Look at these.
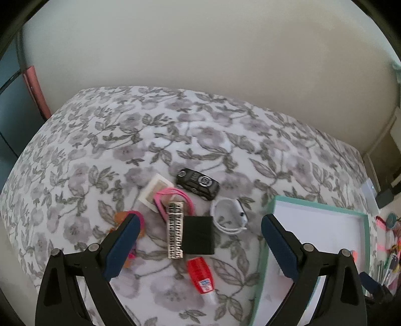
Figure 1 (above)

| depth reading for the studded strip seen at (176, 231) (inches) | 7.4 |
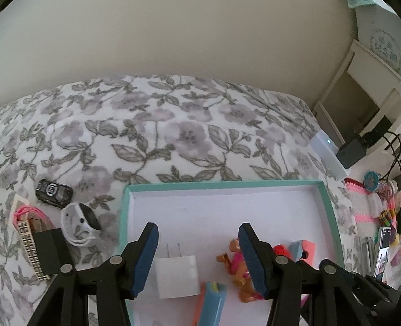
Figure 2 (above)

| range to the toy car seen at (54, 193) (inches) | 6.4 |
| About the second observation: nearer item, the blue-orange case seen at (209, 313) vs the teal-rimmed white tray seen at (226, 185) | blue-orange case |
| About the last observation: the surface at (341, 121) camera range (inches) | 17.5 |
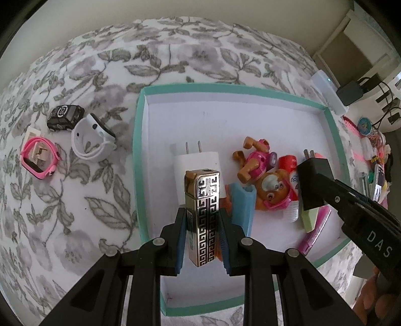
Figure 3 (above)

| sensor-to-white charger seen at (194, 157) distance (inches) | 5.2 |
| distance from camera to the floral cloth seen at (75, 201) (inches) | 5.1 |
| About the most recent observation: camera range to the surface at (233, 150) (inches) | 6.6 |
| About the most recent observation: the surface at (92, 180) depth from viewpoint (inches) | 5.6 |
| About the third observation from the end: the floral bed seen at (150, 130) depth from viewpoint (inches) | 13.0 |
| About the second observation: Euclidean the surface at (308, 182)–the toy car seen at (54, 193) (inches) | 14.3 |
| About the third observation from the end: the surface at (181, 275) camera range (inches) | 7.0 |
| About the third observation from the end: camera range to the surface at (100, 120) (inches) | 14.3 |
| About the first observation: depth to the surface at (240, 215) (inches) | 8.1 |
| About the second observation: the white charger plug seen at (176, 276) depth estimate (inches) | 5.5 |
